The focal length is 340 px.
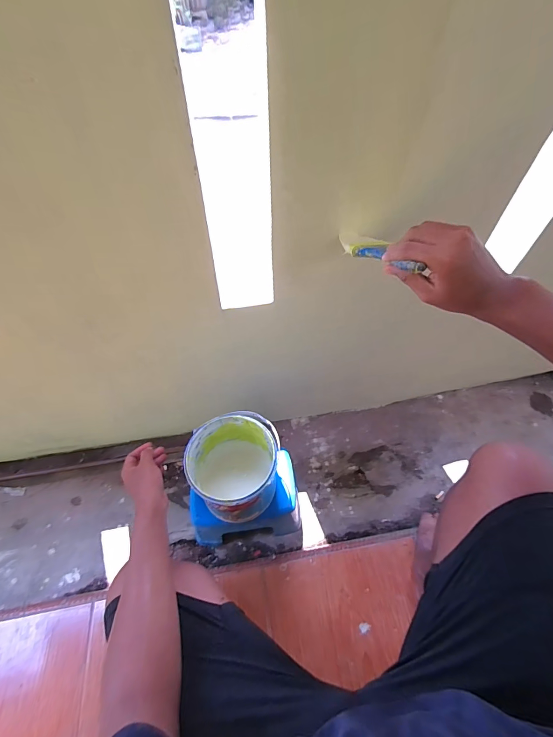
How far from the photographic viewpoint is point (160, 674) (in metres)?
0.401

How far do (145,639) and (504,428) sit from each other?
105.6 cm

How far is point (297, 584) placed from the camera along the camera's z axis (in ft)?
2.543

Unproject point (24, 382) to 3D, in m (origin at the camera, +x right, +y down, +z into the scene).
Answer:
(-0.511, 0.030, 0.697)

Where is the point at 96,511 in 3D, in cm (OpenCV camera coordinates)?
(-48.5, 39.0, 91.2)

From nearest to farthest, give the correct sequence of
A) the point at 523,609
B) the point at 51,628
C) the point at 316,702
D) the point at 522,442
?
1. the point at 523,609
2. the point at 316,702
3. the point at 51,628
4. the point at 522,442

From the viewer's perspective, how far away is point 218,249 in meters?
0.543

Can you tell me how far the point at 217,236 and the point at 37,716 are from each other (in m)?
0.954

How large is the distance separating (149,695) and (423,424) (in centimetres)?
92.1

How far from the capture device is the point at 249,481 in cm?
85.6

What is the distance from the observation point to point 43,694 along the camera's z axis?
0.658m

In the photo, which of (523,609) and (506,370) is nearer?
(523,609)

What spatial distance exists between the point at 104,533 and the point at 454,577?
843mm

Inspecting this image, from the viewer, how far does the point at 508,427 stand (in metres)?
1.001

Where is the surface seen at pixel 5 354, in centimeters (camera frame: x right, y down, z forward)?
(-50.4, -2.4, 64.4)

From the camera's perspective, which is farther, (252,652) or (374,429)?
(374,429)

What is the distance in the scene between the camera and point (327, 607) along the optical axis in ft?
2.458

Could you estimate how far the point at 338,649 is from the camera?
696 millimetres

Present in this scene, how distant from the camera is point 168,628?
0.445m

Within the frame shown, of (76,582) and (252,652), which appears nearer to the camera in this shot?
(252,652)

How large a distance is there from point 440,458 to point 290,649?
643 millimetres

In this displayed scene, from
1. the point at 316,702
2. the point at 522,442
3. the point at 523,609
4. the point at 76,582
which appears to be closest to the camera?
the point at 523,609

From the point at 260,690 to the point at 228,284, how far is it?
60.6 cm
